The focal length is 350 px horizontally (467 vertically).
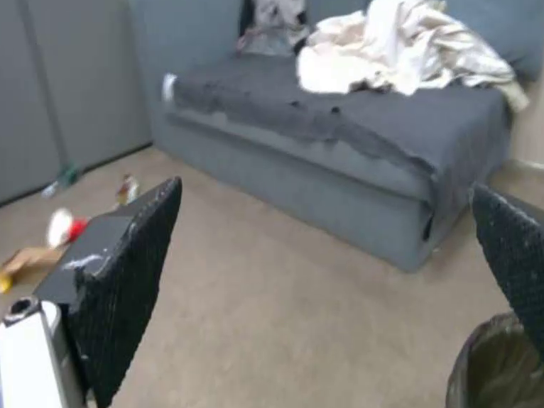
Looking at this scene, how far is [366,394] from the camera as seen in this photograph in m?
0.66

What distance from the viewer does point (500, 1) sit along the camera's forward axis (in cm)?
106.1

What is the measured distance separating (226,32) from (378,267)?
122.4 centimetres

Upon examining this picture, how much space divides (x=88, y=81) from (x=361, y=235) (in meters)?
1.32

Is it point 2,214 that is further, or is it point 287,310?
point 2,214

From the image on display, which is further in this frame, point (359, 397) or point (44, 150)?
point (44, 150)

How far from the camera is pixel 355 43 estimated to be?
1160 millimetres

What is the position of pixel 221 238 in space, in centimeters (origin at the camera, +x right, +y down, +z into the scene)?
(-15.5, 8.3, 110.8)

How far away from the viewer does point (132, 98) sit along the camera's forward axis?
172.6 cm

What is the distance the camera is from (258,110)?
1102mm

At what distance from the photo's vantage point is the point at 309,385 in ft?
2.25

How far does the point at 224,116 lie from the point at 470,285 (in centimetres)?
85.6

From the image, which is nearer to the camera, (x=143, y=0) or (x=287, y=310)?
(x=287, y=310)

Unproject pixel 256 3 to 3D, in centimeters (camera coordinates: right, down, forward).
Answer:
(-7.7, -75.0, 171.8)

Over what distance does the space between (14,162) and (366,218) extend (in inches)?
55.87

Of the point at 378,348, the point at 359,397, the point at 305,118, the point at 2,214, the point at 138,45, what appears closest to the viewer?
the point at 359,397

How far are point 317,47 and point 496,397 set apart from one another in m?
1.05

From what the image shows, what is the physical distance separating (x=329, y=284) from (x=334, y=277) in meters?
0.03

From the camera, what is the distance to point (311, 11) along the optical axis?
5.090ft

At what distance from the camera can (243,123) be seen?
3.849 ft

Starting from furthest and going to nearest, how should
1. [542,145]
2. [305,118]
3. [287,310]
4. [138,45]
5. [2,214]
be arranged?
[138,45] → [2,214] → [542,145] → [305,118] → [287,310]

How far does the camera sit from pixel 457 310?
0.79 metres

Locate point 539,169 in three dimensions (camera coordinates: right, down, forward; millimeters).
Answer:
(977, -95, 1223)
